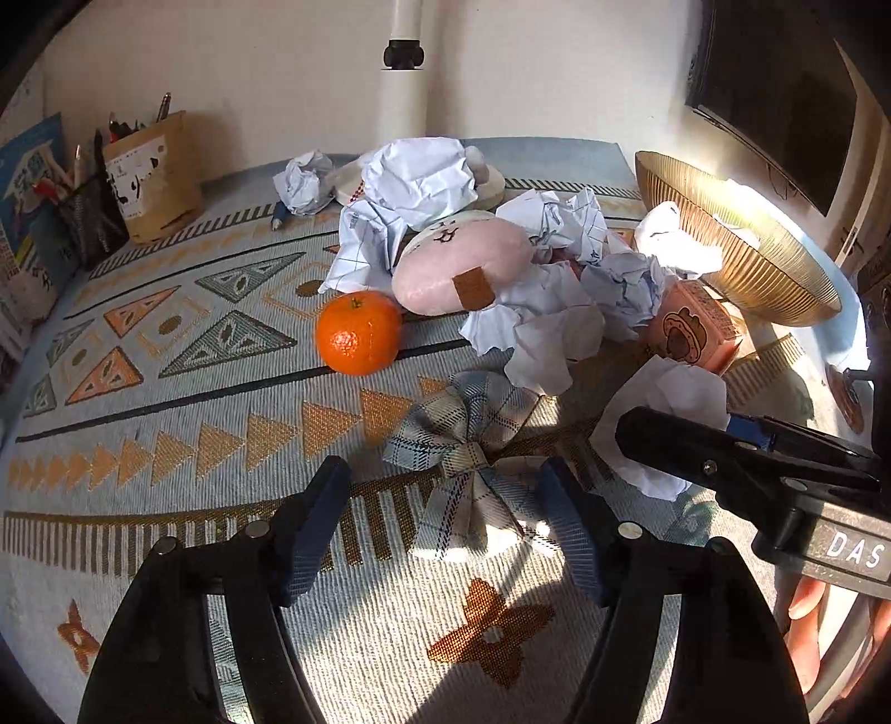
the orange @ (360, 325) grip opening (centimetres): 3.6
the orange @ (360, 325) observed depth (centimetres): 13.4
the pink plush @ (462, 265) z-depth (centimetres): 11.1
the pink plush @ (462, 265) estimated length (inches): 2.1
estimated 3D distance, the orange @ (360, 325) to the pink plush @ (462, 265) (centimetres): 4.9
